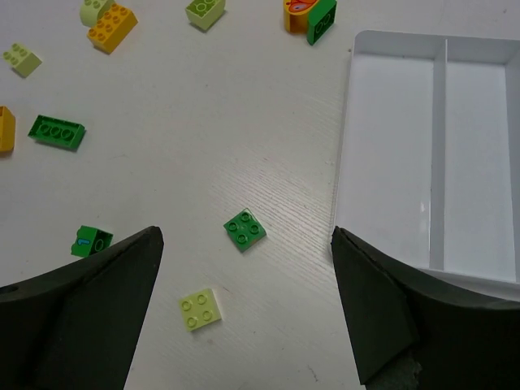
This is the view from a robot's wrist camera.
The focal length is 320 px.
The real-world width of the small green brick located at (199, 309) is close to three centimetres.
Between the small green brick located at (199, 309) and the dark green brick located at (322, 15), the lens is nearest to the small green brick.
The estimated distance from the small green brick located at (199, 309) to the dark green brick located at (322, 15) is thirty-six centimetres.
